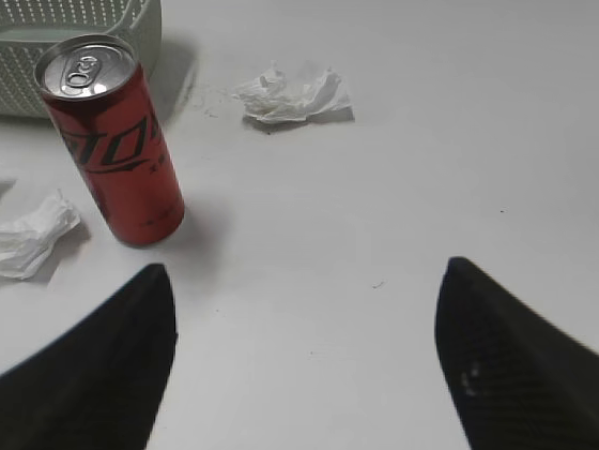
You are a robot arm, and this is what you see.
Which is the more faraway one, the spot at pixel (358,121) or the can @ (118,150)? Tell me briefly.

The farther one is the spot at pixel (358,121).

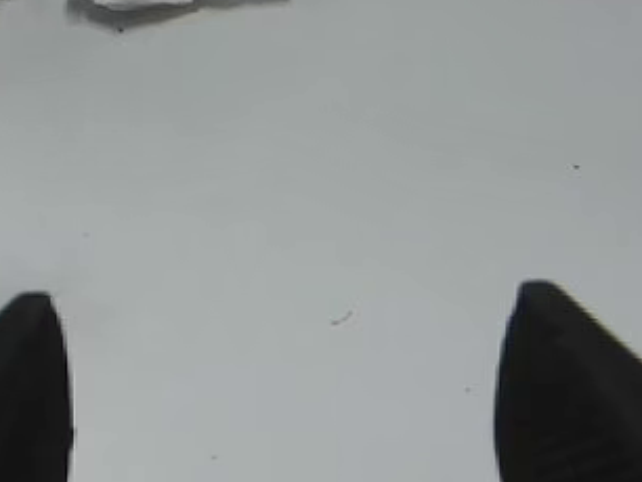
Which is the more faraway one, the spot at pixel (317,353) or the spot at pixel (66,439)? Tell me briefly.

The farther one is the spot at pixel (317,353).

